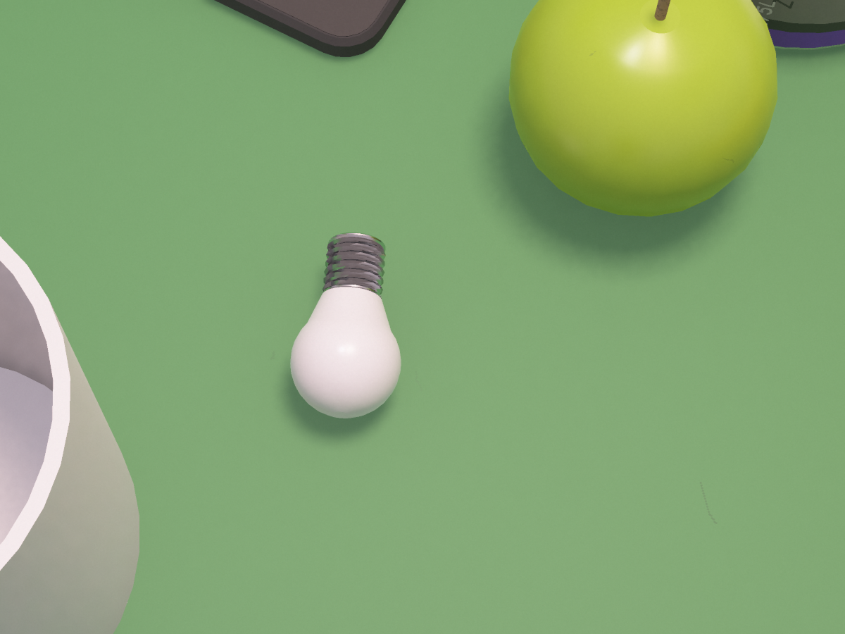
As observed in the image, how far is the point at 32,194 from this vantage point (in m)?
0.409

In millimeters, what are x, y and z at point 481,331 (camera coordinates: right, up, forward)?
(14, -3, 397)

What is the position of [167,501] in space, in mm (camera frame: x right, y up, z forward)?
(-58, -42, 380)

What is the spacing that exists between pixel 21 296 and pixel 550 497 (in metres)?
0.131

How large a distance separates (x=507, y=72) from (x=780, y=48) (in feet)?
0.230

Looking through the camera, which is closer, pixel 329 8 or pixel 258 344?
pixel 258 344

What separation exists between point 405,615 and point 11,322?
10.6 cm

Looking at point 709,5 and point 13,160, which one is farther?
point 13,160

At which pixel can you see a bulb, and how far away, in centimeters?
(348,334), 37.0 centimeters

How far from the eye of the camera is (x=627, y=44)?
14.29 inches

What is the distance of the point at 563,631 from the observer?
14.57 inches

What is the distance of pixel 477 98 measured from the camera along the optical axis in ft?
1.382

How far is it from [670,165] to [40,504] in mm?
159

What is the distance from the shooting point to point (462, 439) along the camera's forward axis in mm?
387

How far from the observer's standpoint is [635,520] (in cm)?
38.0

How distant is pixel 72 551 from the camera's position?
1.028 feet

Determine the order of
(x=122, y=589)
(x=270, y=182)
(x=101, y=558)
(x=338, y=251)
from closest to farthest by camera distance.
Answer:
(x=101, y=558) → (x=122, y=589) → (x=338, y=251) → (x=270, y=182)

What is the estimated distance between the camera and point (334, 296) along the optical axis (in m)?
0.379
